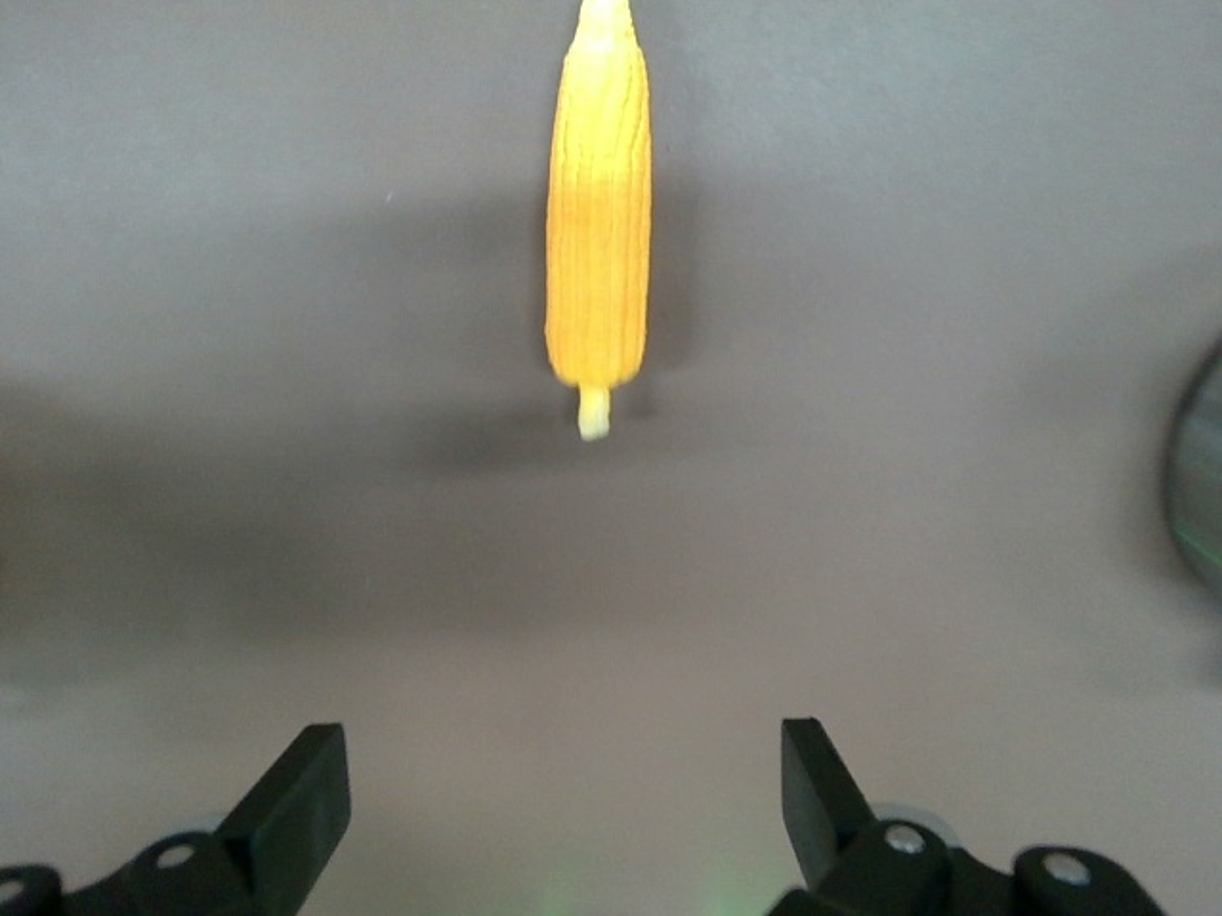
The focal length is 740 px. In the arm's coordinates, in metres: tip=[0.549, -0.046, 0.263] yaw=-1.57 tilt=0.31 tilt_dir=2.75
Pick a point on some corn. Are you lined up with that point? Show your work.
Corn: at (600, 191)
Spot straight below the gripper: (647, 384)
Offset right in the image ≈ -0.018 m
Offset up in the image ≈ 0.101 m
Image right, in the arm's axes = (cos(yaw), sin(yaw)) = (cos(-1.57), sin(-1.57)) = (0.001, -1.000)
Image up, in the arm's axes = (-sin(yaw), cos(yaw)) = (1.000, 0.001)
Move = offset right * image right + offset up * image up = -0.018 * (0.001, -1.000) + 0.101 * (1.000, 0.001) = (0.101, 0.018) m
Goal = tip + move = (0.549, -0.046) + (0.101, 0.018) = (0.650, -0.028) m
Distance to move = sqrt(0.101^2 + 0.018^2) = 0.103 m
Lined up (within 0.02 m)? 0.103 >= 0.02, so no
